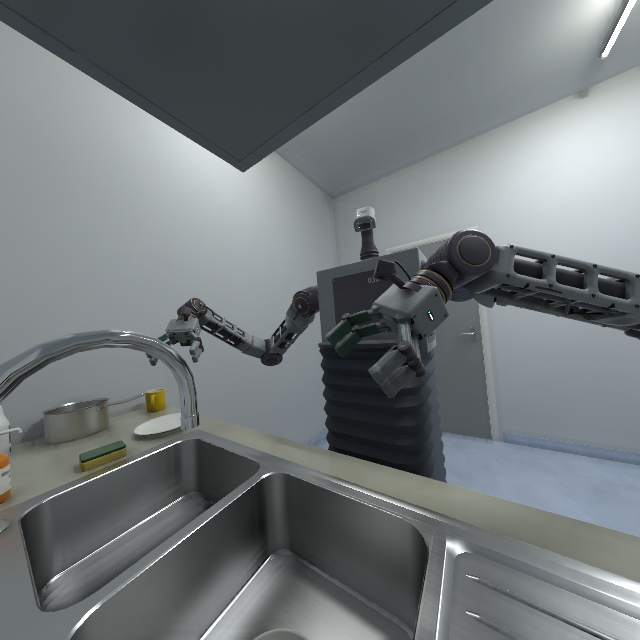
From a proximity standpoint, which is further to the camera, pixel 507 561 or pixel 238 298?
pixel 238 298

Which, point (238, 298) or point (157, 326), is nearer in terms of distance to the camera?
point (157, 326)

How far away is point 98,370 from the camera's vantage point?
1031mm

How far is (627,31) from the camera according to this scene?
1.426 meters

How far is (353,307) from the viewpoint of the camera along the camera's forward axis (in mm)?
726

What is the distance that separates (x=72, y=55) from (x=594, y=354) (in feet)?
9.501

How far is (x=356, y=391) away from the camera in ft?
2.084

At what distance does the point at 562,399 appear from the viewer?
1888mm

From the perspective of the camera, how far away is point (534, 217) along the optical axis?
6.431ft

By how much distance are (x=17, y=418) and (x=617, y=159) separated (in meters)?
3.800

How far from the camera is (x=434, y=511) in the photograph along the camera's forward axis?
400 mm

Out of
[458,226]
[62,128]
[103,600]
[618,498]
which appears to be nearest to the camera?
[103,600]

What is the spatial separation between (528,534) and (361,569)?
293mm

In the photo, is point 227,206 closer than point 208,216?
No

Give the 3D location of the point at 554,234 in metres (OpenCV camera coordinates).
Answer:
(1.959, -0.714, 1.895)

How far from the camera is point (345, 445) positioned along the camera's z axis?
65.4cm

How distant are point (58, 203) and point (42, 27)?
1242 millimetres

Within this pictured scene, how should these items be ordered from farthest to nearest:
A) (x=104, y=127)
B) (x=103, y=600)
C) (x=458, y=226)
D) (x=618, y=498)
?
(x=458, y=226) → (x=618, y=498) → (x=104, y=127) → (x=103, y=600)

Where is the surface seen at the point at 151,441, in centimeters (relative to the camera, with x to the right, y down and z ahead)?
(-57.2, 41.3, 77.0)

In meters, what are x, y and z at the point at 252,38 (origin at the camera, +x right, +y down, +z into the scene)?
(-0.056, -0.232, 0.187)

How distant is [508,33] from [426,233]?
133.2 centimetres

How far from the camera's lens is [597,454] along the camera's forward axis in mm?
1781

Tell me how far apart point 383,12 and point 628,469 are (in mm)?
2933
